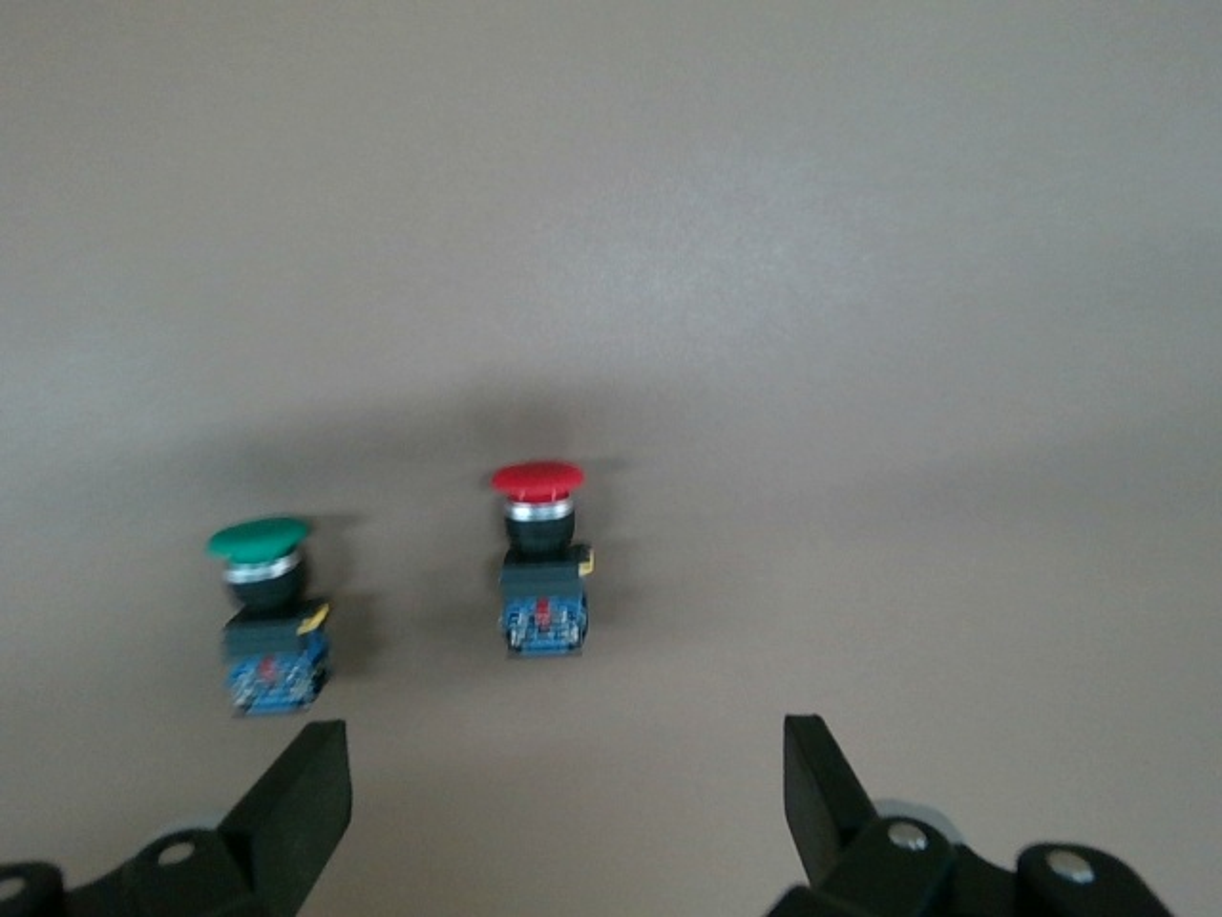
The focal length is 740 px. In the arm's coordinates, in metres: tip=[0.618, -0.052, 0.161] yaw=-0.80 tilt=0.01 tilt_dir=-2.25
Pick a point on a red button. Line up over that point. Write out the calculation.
Red button: pixel (541, 556)
Spot straight below the gripper: (586, 553)
Offset right in the image ≈ -0.019 m
Offset up in the image ≈ -0.001 m
Image right, in the arm's axes = (cos(yaw), sin(yaw)) = (cos(-0.80), sin(-0.80)) = (0.697, -0.717)
Image up, in the arm's axes = (-sin(yaw), cos(yaw)) = (0.717, 0.697)
Move = offset right × image right + offset up × image up = -0.019 × (0.697, -0.717) + (-0.001) × (0.717, 0.697) = (-0.014, 0.013) m
Target = tip + move = (0.618, -0.052) + (-0.014, 0.013) = (0.604, -0.039) m
Length of the move = √((-0.014)² + 0.013²) = 0.019 m
Already lined up (within 0.02 m)? 0.019 < 0.02, so yes
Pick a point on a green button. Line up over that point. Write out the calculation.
Green button: pixel (268, 616)
Spot straight below the gripper: (586, 553)
Offset right in the image ≈ -0.137 m
Offset up in the image ≈ -0.025 m
Image right, in the arm's axes = (cos(yaw), sin(yaw)) = (cos(-0.80), sin(-0.80)) = (0.697, -0.717)
Image up, in the arm's axes = (-sin(yaw), cos(yaw)) = (0.717, 0.697)
Move = offset right × image right + offset up × image up = -0.137 × (0.697, -0.717) + (-0.025) × (0.717, 0.697) = (-0.113, 0.081) m
Target = tip + move = (0.618, -0.052) + (-0.113, 0.081) = (0.505, 0.029) m
Length of the move = √((-0.113)² + 0.081²) = 0.139 m
Already lined up (within 0.02 m)? 0.139 ≥ 0.02, so no
